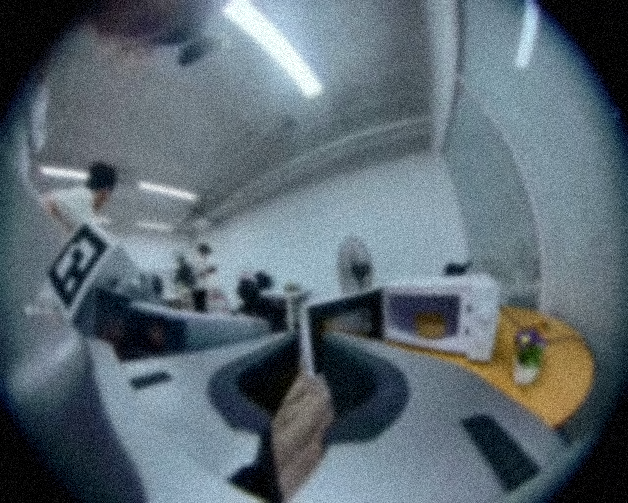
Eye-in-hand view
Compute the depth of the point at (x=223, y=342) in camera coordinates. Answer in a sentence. It's roughly 80 millimetres from the lens.
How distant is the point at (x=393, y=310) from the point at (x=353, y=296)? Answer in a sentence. They're about 326 millimetres apart.
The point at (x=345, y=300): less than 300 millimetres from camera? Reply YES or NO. NO
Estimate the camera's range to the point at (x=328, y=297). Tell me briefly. Looks like 2256 millimetres.
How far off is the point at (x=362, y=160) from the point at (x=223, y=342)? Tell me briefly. Straight line: 2734 millimetres.
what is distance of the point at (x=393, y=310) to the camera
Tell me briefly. 651 millimetres.
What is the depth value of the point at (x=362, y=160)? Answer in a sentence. I'd say 2120 millimetres.
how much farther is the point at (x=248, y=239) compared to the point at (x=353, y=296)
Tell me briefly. Around 2807 millimetres, I think.
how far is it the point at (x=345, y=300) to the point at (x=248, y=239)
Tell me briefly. Straight line: 3301 millimetres.
